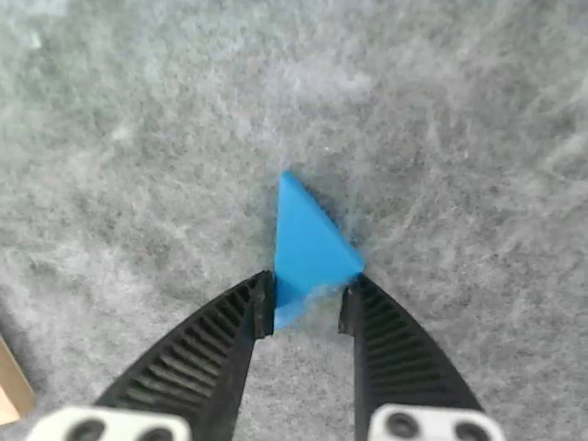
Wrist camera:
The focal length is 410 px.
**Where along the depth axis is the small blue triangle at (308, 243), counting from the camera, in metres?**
0.111

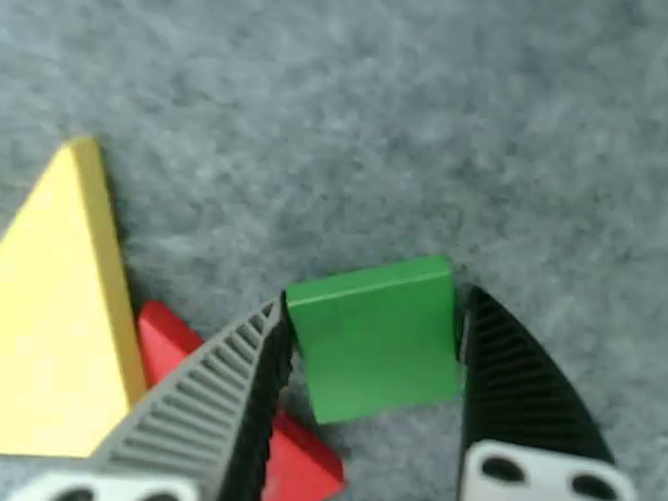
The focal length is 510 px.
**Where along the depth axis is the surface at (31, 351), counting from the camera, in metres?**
0.104

